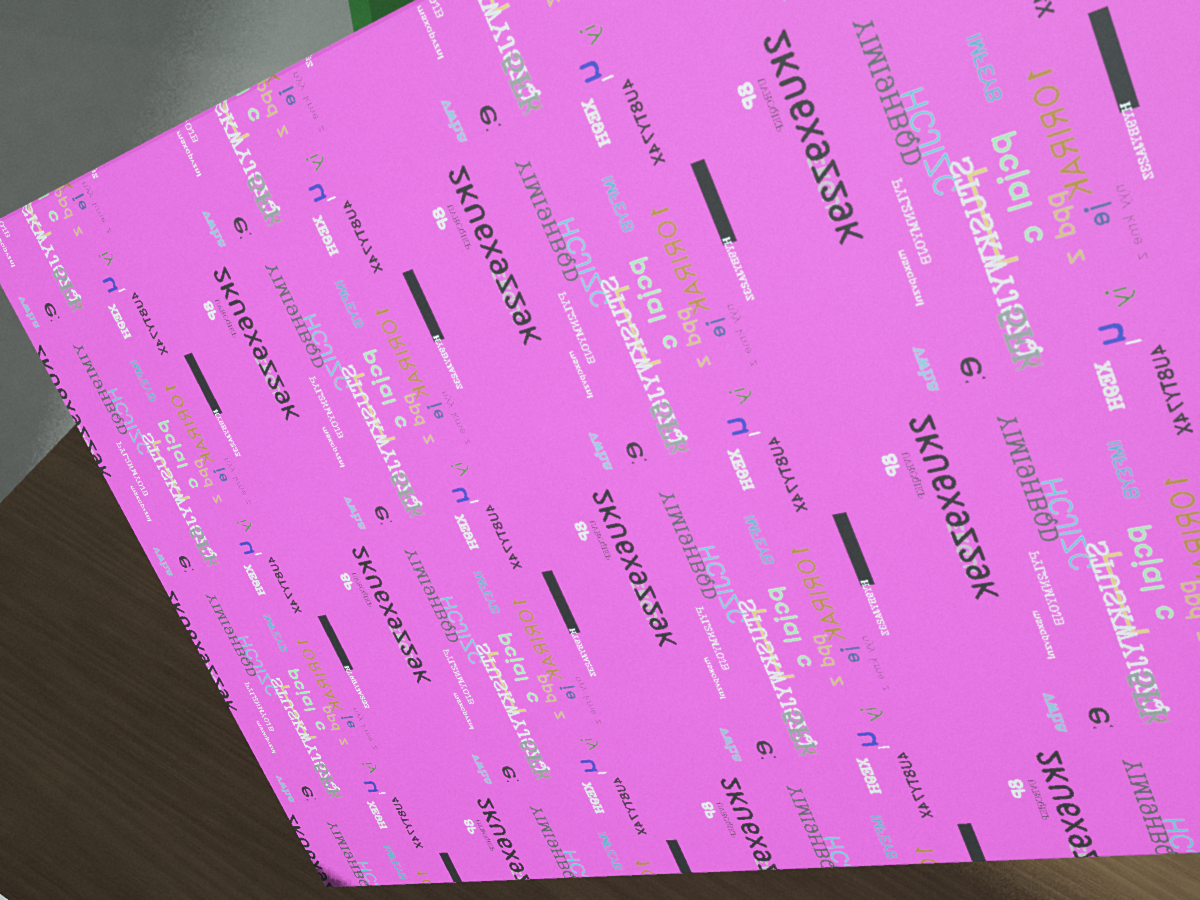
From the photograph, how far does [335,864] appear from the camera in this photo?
365 millimetres

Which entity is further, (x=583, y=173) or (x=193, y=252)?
(x=193, y=252)

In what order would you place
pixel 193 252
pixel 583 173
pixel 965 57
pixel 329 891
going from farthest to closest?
pixel 329 891 > pixel 193 252 > pixel 583 173 > pixel 965 57

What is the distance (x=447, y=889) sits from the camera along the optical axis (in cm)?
50.7

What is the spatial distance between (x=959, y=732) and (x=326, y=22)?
63.36 inches

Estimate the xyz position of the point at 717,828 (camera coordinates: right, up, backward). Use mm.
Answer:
(25, -79, -298)

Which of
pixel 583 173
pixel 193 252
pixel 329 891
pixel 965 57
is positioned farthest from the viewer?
pixel 329 891

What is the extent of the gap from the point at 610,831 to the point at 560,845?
0.016 m

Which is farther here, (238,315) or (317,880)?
(317,880)

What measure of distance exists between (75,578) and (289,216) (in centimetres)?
33.8

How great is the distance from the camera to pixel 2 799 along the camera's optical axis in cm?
52.1

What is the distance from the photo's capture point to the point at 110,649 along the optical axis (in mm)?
553

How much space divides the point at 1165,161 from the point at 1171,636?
0.079m

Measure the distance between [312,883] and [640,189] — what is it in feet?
1.146

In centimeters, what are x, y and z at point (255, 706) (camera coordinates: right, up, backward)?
(-8.6, -6.4, -35.3)

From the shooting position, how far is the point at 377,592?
0.315m

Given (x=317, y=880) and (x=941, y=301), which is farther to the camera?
(x=317, y=880)

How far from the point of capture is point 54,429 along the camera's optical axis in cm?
140.6

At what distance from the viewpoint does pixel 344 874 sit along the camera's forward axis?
1.198 ft

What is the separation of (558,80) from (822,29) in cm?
4.8

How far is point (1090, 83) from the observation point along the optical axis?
202 millimetres

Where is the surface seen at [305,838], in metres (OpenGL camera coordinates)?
(-0.076, -0.100, -0.367)

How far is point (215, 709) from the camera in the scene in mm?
541
